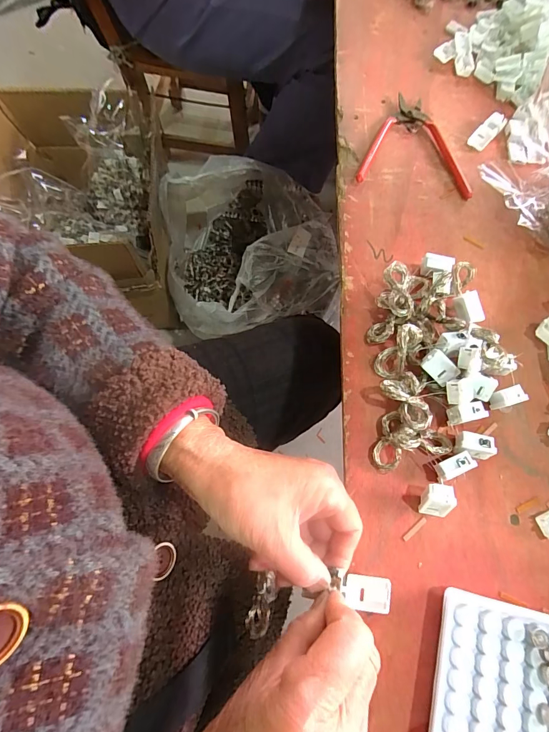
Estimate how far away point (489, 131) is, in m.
0.42
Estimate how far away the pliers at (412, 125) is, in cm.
40.0
